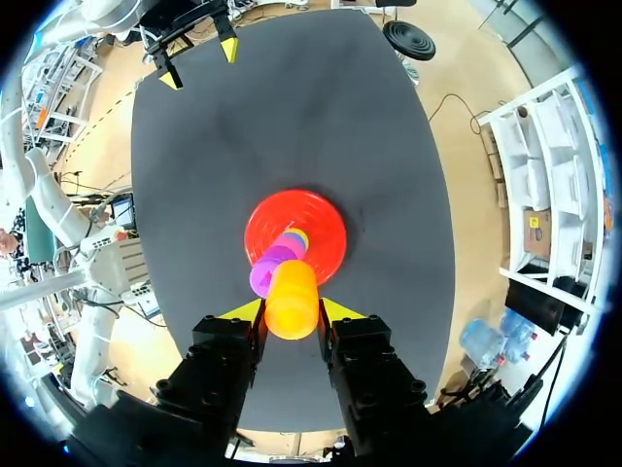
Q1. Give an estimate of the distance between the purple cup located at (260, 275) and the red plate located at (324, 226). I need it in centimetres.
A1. 19.2cm

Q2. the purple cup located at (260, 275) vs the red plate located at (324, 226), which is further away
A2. the red plate

